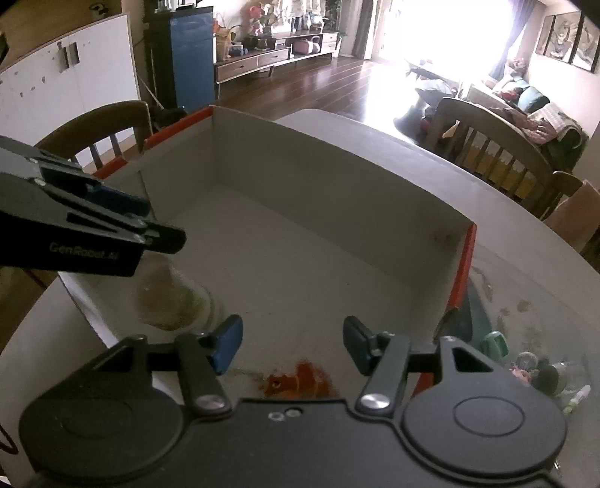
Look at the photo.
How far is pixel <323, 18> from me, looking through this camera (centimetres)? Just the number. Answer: 283.1
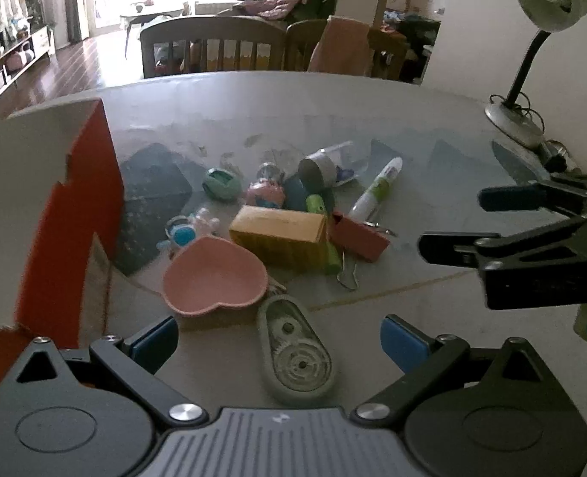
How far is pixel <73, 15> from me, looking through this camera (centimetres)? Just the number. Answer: 272.0
